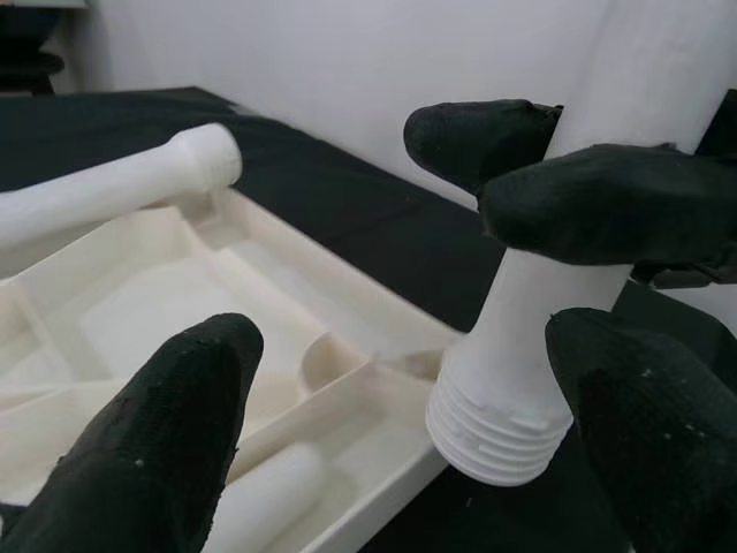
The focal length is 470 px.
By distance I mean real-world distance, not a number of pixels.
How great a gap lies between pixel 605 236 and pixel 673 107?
0.120ft

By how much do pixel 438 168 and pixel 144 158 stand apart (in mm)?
291

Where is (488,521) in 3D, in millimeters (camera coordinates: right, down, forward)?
(51, 107, 208)

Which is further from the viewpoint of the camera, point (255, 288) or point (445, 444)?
point (255, 288)

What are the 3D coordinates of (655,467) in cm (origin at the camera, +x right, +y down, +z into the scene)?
(3.9, 2.6, 6.4)

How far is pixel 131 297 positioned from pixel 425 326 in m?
0.186

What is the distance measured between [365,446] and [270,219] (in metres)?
0.215

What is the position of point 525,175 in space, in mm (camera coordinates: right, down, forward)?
(32, -21, 97)

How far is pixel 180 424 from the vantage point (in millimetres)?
65

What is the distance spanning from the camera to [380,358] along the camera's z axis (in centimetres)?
24.2

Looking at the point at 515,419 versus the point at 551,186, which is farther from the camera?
the point at 515,419

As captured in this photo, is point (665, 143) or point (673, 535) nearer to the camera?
point (673, 535)

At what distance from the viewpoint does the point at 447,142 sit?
142mm

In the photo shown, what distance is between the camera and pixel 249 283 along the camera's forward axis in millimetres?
325

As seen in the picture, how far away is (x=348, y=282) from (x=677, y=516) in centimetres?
26.0

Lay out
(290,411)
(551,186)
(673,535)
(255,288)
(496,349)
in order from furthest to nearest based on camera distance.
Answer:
(255,288) > (290,411) > (496,349) > (551,186) > (673,535)

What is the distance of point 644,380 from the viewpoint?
6.9 cm

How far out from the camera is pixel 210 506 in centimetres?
6.9

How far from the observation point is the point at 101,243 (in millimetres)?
318

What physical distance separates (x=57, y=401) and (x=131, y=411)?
183 millimetres

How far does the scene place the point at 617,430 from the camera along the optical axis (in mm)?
72

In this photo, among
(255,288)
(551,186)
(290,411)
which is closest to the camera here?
(551,186)

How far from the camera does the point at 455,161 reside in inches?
5.72
